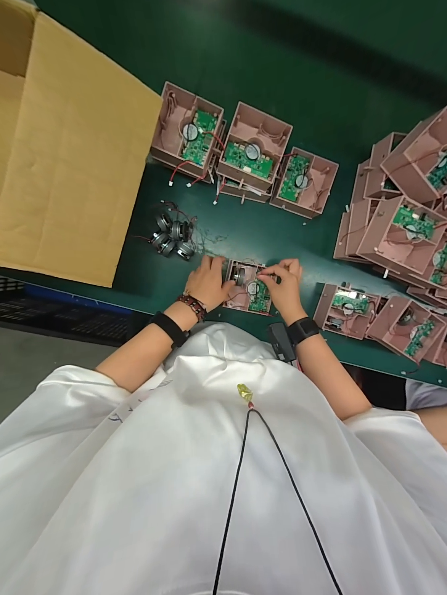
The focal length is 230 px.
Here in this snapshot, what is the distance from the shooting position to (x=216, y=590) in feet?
0.396

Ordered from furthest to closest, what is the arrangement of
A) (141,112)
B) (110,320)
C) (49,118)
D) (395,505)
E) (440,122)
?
(110,320) → (440,122) → (141,112) → (49,118) → (395,505)

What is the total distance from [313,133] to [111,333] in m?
0.927

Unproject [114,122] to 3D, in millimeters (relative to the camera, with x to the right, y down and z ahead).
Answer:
(-144, -234, 310)

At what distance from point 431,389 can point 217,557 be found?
869 mm

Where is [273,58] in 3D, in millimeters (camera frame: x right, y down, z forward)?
(111, -531, 518)

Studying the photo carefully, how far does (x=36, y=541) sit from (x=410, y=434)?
36.9 centimetres

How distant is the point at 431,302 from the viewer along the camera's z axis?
537mm

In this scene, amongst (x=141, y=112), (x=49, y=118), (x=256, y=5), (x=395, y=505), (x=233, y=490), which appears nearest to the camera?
(x=233, y=490)

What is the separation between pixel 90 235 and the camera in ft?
1.115

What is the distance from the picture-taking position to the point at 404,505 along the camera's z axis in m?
0.189

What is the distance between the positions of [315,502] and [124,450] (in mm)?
147

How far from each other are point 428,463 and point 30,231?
549 mm

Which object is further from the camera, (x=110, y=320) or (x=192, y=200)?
(x=110, y=320)

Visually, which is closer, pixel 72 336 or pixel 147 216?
pixel 147 216

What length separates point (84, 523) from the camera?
0.135 meters

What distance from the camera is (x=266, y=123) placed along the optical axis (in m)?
0.404

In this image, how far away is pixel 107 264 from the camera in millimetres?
361

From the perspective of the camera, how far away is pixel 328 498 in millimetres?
173

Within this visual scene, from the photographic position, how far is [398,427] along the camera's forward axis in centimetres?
29.2

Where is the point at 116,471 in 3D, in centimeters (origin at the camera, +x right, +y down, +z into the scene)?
(-7.4, 12.1, 16.2)

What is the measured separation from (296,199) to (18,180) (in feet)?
1.459

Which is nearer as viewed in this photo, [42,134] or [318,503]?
[318,503]
